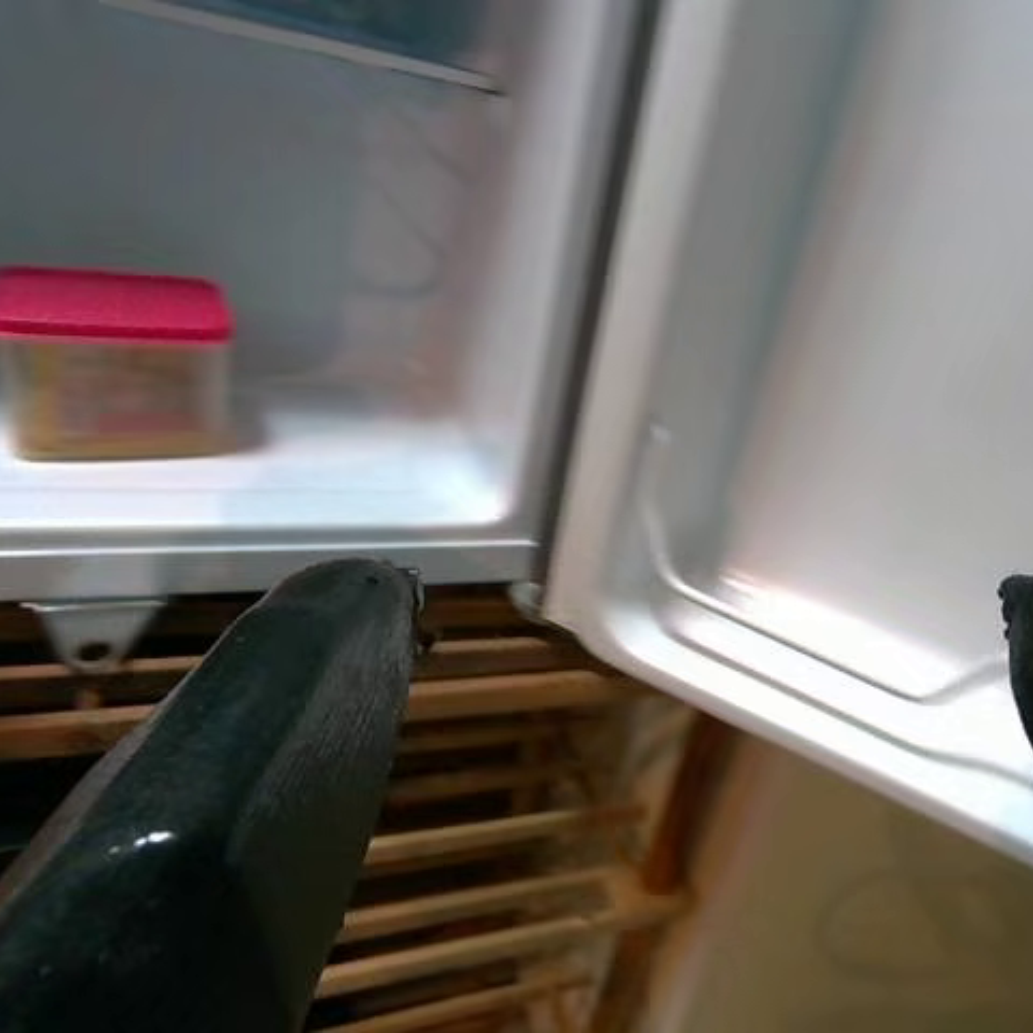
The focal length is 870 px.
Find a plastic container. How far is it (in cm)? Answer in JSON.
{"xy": [100, 364], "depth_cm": 35.8}
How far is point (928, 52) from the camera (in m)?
0.258
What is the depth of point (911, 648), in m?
0.301
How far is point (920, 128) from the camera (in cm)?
26.5
